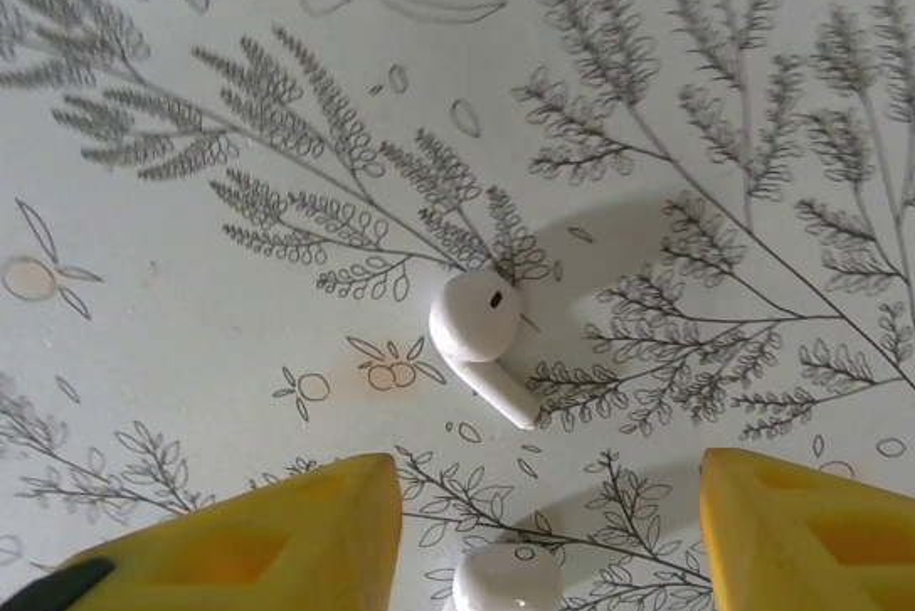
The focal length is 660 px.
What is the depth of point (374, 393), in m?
0.125
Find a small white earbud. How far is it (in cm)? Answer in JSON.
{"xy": [507, 584], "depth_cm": 12.4}
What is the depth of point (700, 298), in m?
0.127
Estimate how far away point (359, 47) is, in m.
0.110
